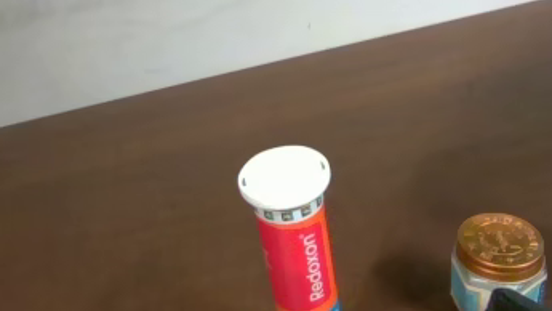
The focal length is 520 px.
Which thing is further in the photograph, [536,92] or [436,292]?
[536,92]

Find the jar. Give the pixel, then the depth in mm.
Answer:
[496, 266], 249 mm

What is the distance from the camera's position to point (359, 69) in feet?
1.86

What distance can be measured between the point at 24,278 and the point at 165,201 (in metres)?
0.12

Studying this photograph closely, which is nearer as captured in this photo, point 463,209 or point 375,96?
point 463,209

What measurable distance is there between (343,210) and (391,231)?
3.9 cm

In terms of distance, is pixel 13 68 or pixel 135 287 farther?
pixel 13 68

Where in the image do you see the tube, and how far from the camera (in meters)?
(301,279), 0.198 meters

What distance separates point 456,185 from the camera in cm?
38.4

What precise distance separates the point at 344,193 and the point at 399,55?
0.25 meters

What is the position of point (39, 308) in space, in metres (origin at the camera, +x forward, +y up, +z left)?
(0.343, -0.104, 0.161)

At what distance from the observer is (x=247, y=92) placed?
569mm

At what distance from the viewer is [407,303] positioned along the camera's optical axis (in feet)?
1.00

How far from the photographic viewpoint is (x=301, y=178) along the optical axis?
181 millimetres

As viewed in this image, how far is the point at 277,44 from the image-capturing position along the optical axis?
61.2cm

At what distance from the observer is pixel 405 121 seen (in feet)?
1.53

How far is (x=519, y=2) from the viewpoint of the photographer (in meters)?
0.64

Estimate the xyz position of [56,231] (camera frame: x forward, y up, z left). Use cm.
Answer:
(41.3, -6.2, 17.9)

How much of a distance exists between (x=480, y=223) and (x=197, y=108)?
0.35 m
